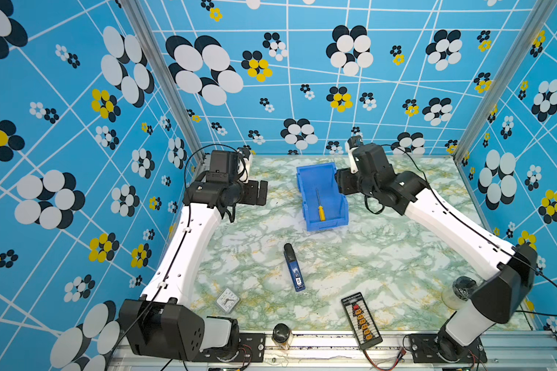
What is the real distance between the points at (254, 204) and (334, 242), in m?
0.376
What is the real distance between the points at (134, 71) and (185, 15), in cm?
23.1
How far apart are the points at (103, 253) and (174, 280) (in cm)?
44.1
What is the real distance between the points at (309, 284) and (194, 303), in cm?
36.0
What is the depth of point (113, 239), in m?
0.746
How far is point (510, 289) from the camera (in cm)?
42.1
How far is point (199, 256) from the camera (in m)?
0.480
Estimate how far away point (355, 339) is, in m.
0.765
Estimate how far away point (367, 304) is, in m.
0.818
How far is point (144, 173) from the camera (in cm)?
87.9
